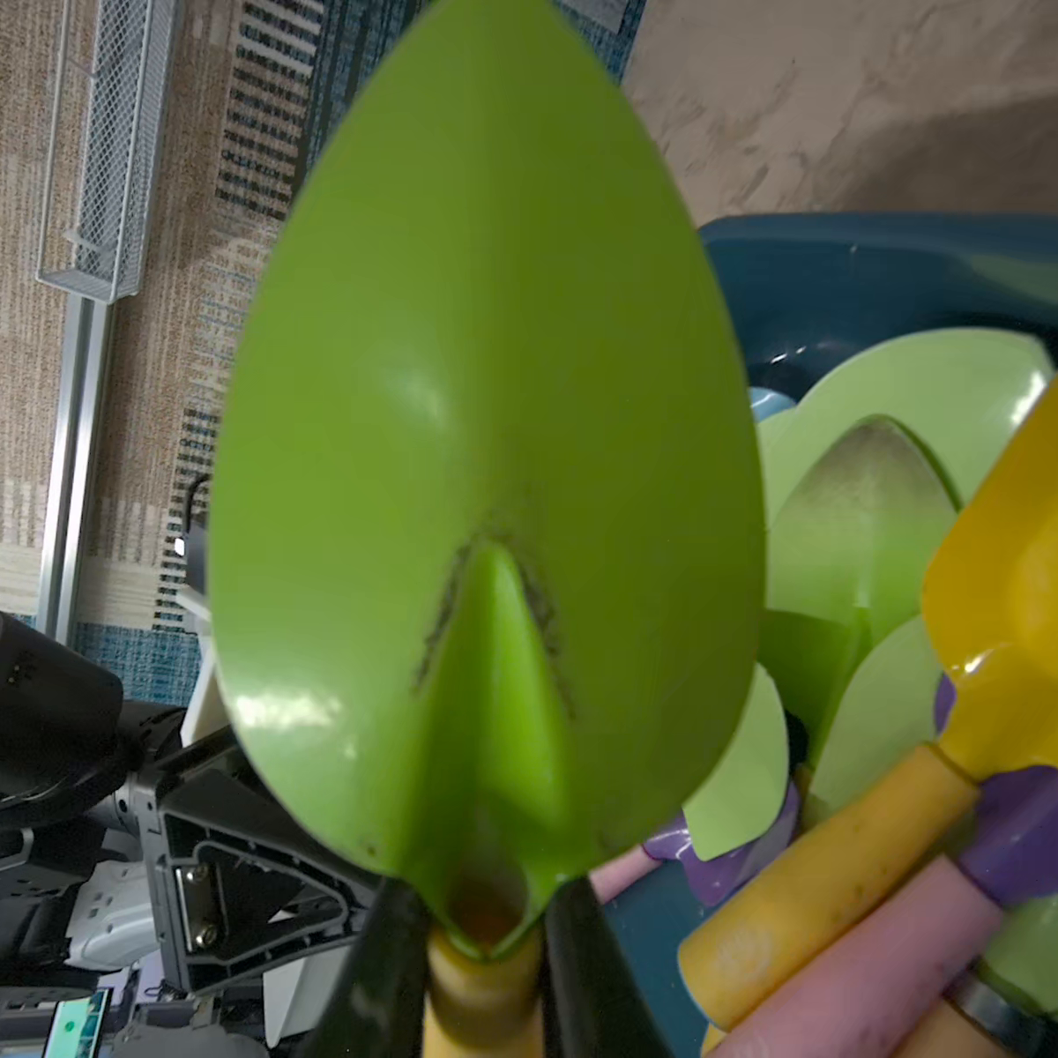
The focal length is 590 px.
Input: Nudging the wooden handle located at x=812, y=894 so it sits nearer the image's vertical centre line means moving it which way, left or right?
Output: left
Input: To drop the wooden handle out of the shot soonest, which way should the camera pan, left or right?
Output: left
